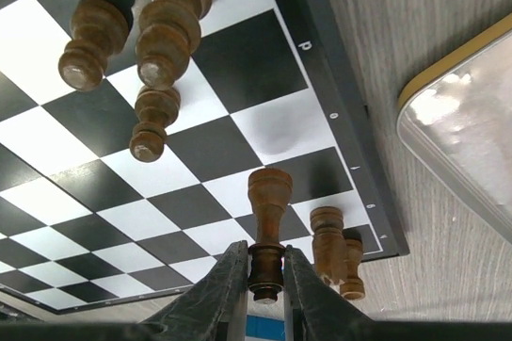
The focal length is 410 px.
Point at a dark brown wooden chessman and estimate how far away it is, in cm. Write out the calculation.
Location: (269, 180)
Endpoints: (269, 302), (270, 168)
Apparent size = √((270 - 269)² + (302 - 168)²) = 134 px
Real size ≈ 4.9 cm
Distance = focal length × real size / apparent size = 410 × 4.9 / 134 = 15.0 cm
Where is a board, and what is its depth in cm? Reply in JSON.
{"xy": [17, 196], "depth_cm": 19.8}
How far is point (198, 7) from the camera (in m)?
0.108
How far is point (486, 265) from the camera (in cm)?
28.8
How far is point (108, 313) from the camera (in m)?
0.367
